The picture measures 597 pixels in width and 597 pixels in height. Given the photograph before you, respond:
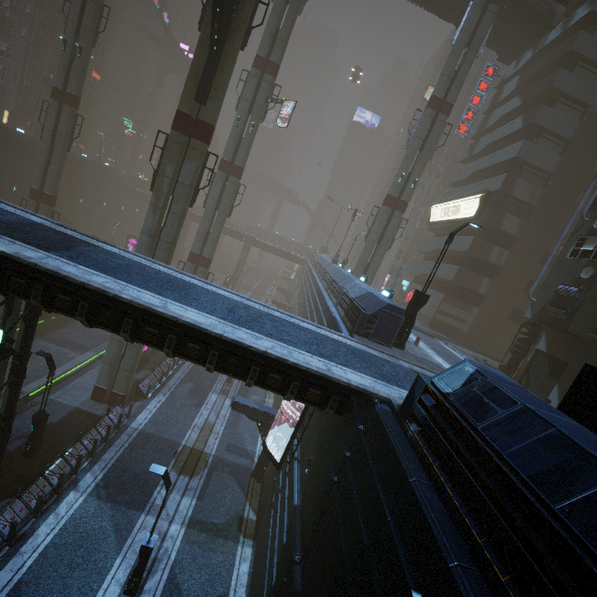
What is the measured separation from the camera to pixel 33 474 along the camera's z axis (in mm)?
14461

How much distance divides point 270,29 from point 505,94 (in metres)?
26.2

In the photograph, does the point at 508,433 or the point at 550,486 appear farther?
the point at 508,433

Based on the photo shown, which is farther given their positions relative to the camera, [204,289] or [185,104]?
[185,104]

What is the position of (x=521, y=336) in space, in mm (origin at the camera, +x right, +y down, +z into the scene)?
(22383, 3785, 29906)

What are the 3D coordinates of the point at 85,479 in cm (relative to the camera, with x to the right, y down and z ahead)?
(-1083, 922, 1517)

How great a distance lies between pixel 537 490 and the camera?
400 cm

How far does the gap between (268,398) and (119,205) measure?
54.3m

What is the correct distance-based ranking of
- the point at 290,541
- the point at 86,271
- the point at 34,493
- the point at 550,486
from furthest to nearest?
1. the point at 34,493
2. the point at 290,541
3. the point at 86,271
4. the point at 550,486

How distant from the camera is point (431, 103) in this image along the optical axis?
26375 mm

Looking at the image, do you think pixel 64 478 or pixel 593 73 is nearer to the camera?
pixel 64 478

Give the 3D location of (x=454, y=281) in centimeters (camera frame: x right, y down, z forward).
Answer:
(1502, -166, 2870)

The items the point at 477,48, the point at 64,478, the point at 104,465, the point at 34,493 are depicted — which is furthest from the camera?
the point at 477,48

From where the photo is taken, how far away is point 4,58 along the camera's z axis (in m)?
42.5

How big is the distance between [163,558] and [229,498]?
448cm

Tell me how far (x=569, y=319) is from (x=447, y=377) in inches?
548

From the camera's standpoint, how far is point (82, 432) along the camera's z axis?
695 inches

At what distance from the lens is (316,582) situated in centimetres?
800

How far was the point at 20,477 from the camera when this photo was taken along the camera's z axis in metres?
14.1

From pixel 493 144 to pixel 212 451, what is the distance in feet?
129

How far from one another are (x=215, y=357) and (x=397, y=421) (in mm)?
5425

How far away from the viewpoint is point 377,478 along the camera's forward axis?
6824 millimetres

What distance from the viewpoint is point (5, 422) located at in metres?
12.8
